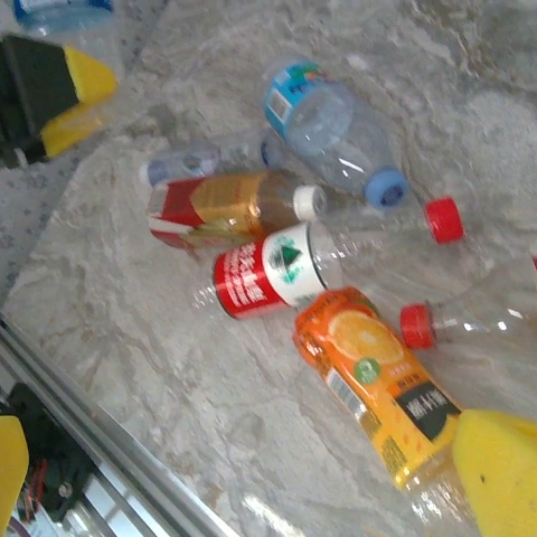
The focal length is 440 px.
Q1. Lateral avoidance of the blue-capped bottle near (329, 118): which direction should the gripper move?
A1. left

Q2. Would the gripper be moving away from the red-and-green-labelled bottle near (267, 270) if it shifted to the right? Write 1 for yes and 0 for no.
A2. 0

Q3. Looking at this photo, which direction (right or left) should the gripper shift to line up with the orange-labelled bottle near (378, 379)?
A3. right

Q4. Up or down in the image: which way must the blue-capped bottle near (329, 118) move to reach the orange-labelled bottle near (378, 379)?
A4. down

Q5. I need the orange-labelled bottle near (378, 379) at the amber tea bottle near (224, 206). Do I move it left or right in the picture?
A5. left

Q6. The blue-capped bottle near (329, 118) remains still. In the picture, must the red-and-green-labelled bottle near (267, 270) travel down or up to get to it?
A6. up

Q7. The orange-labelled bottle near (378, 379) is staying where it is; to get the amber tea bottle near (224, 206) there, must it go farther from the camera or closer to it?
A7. closer

